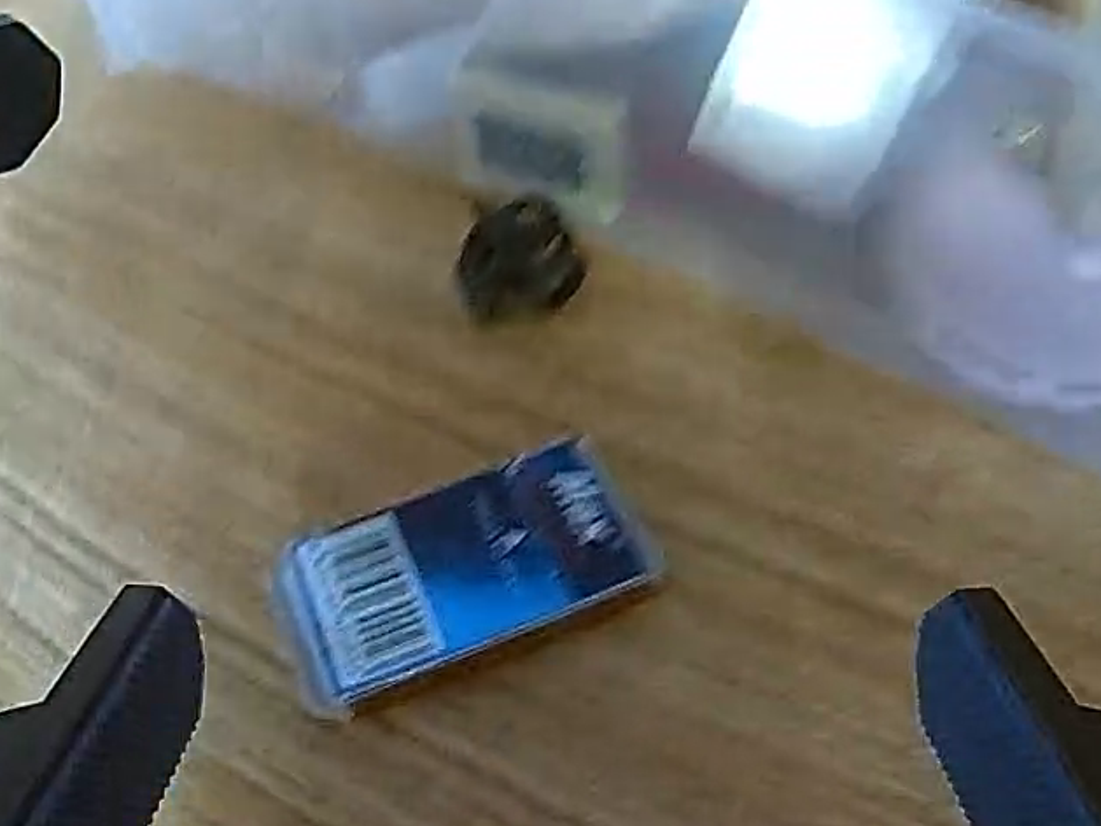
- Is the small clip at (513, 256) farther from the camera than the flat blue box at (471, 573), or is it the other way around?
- The small clip
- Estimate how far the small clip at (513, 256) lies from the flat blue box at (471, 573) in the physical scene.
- 62 millimetres
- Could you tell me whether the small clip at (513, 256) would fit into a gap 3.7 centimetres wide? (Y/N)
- Y
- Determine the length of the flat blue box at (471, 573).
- 52 millimetres
